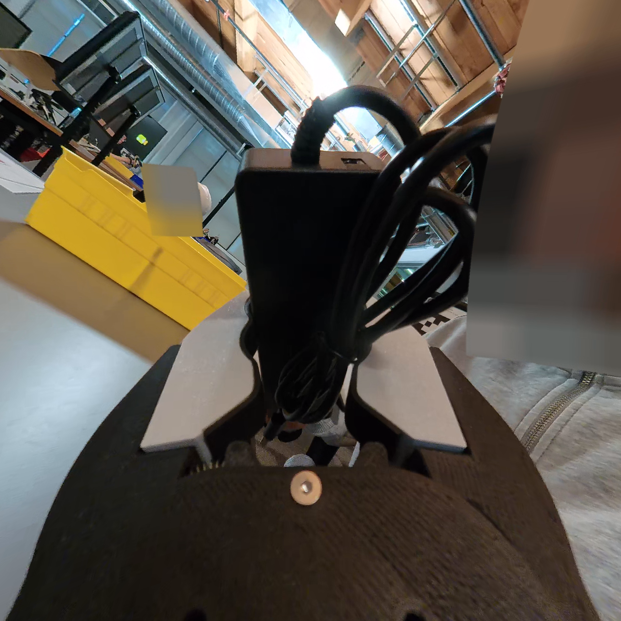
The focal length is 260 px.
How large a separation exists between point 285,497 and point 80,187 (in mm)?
420

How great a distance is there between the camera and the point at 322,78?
2.425m

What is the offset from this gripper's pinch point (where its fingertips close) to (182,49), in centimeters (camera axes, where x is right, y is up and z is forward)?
(-206.0, 418.3, 404.3)

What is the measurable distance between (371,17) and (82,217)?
11.566 feet

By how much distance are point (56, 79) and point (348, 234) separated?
1.174m

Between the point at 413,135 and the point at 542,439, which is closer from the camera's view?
the point at 413,135

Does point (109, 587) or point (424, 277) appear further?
point (424, 277)

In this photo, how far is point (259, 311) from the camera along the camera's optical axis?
0.102 meters

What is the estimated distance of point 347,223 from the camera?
0.081 metres

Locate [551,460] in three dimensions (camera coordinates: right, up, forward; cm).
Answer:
(18.5, -11.6, 20.0)

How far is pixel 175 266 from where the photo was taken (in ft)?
1.191

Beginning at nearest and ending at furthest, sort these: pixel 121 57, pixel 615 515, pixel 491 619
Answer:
pixel 491 619, pixel 615 515, pixel 121 57

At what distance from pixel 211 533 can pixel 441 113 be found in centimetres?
333.2

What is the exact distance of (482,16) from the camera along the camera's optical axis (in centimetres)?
198.5

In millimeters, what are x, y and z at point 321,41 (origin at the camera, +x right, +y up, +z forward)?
(96, 2244, 2176)

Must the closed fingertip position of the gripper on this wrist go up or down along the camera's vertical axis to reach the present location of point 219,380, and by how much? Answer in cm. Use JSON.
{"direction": "down", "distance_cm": 3.0}

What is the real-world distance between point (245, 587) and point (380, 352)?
0.065 meters

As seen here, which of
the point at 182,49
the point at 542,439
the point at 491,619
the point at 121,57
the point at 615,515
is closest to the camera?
the point at 491,619

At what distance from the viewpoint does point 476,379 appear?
28.6 cm

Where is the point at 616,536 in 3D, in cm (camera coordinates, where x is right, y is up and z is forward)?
(17.6, -13.0, 15.0)

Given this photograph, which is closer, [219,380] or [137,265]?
[219,380]

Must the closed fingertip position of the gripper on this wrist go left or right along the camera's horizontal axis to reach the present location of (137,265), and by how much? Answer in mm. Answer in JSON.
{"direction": "left", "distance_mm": 233}

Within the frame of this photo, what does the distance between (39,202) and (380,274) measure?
1.407 ft

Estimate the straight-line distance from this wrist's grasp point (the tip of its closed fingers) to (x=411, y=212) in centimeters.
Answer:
8.0

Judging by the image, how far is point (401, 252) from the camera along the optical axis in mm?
81

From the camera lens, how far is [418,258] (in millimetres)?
3678

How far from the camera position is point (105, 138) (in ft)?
9.852
